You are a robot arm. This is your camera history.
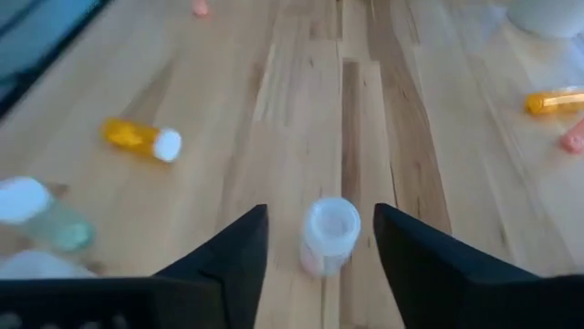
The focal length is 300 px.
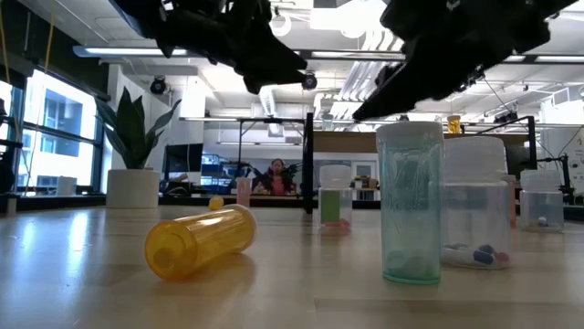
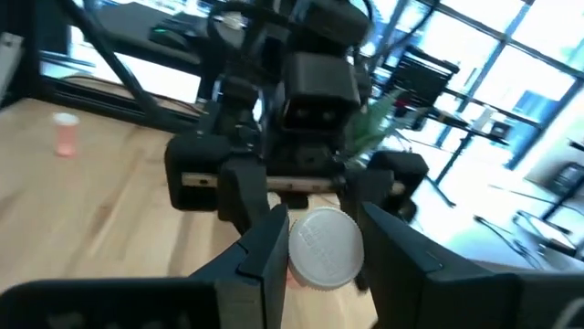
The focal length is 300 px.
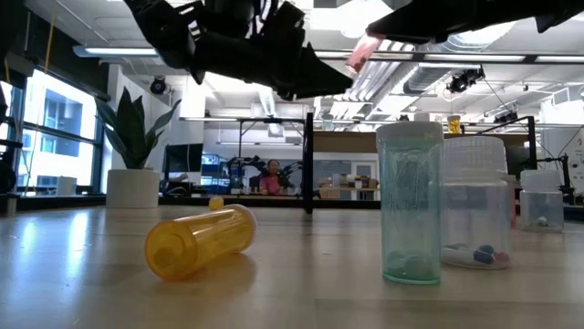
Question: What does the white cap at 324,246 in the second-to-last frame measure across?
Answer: Somewhere near 24 millimeters.

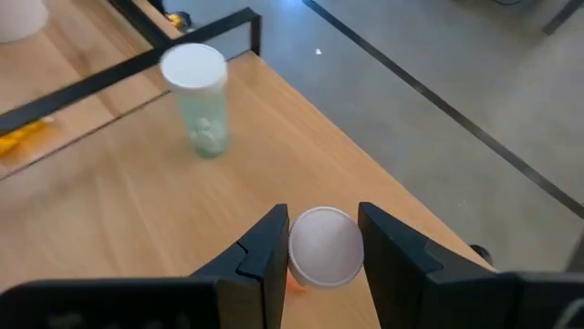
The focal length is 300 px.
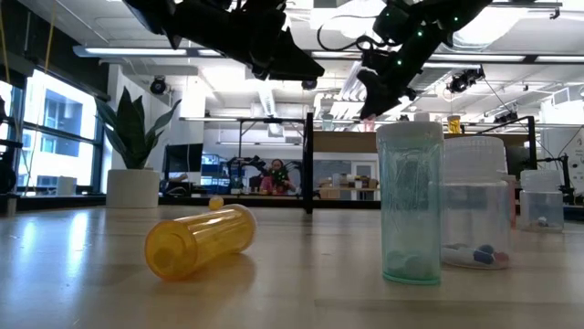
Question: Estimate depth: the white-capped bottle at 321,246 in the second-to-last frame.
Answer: Depth: 90 millimeters.

